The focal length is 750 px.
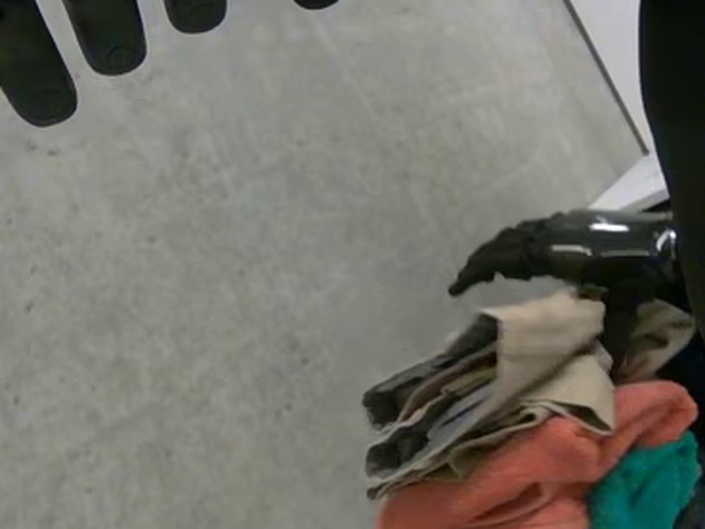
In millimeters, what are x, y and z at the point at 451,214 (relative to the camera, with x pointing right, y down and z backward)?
(187, -93, -1427)

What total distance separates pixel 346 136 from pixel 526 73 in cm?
95.5

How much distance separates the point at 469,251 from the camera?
1421 mm

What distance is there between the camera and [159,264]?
0.863 meters

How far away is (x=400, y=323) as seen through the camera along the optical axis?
1171 millimetres

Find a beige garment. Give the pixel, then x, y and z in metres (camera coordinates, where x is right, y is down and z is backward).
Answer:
[530,371], at (0.119, 0.072, -0.503)

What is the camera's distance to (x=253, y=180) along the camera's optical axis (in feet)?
3.417

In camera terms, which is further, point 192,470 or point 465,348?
point 192,470

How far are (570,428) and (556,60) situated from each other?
198.7 cm

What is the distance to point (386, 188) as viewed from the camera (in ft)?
4.249

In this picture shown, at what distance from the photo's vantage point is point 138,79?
0.955 meters

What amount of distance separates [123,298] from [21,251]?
11.6 cm

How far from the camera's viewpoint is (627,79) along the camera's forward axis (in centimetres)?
245.0

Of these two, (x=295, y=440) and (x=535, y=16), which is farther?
(x=535, y=16)

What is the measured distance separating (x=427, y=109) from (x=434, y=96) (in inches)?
2.41

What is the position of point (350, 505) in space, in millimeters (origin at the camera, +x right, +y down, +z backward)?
(-3, 305, -937)

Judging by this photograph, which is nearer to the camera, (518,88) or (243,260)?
(243,260)

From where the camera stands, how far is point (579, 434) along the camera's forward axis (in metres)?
0.489
